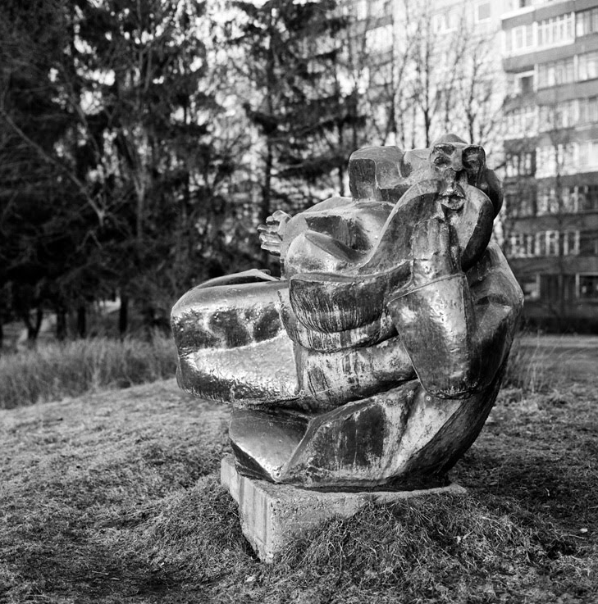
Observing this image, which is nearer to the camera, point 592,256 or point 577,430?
point 577,430

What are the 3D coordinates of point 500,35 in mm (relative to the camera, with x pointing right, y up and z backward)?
(8096, 10698, -32038)

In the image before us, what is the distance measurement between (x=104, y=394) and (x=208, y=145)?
10059 millimetres

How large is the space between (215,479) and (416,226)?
1.94m

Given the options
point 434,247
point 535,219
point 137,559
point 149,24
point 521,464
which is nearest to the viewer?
point 434,247

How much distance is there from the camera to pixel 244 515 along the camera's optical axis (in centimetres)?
353

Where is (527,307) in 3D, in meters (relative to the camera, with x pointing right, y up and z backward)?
(7.59, -0.19, -26.69)

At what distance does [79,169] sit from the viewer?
62.5ft

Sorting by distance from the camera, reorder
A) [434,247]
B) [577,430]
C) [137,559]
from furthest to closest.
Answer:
[577,430] > [137,559] > [434,247]

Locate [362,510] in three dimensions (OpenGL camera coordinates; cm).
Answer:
(25, -81, -313)

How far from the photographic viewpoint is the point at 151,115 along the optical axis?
17.6 m

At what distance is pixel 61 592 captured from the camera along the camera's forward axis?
3.13 meters

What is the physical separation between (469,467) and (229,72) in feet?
49.5

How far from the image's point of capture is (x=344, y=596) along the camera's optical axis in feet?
9.52

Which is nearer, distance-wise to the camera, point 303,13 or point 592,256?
point 303,13

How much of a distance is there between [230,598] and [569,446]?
9.13 ft

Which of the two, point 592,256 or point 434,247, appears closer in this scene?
point 434,247

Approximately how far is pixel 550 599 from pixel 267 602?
39.7 inches

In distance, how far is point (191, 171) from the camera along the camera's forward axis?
17690 mm

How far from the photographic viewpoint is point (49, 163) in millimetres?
18172

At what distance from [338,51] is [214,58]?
3.34m

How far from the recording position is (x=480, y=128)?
20819 mm

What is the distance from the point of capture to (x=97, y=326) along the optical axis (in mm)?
21185
